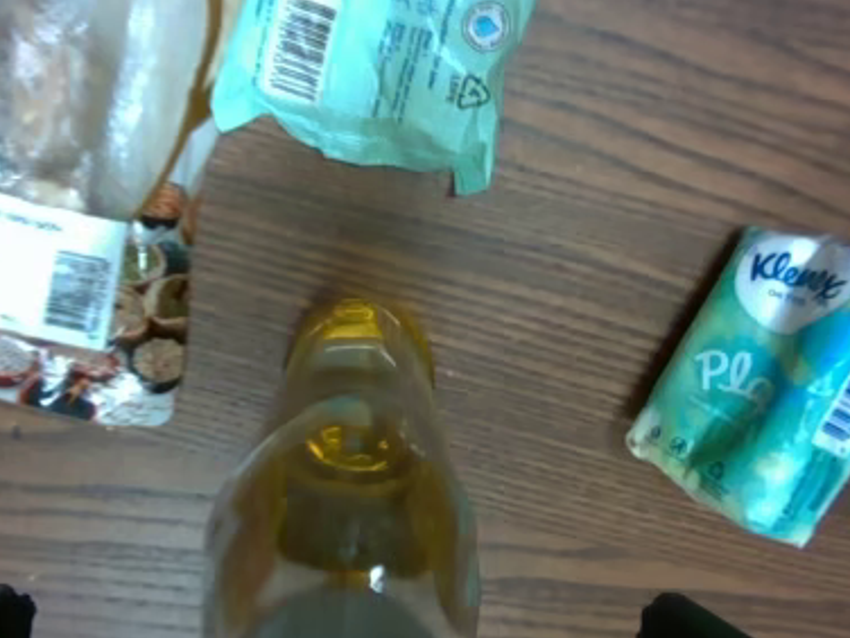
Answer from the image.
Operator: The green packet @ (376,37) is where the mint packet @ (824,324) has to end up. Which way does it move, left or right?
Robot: Left
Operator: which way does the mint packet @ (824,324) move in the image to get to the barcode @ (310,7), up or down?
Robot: Up
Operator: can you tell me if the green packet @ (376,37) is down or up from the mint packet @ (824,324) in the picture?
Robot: Up
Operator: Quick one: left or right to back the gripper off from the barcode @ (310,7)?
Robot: Right
